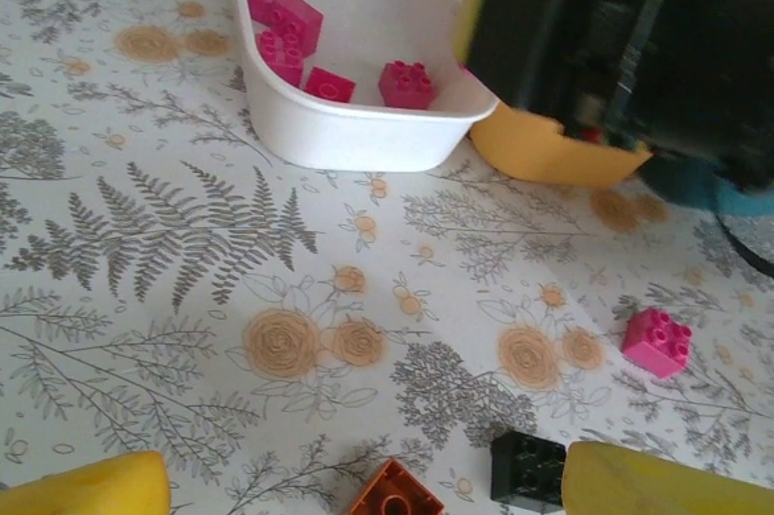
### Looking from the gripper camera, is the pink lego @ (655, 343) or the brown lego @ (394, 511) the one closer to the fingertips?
The brown lego.

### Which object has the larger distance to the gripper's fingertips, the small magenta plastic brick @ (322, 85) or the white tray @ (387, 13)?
The white tray.

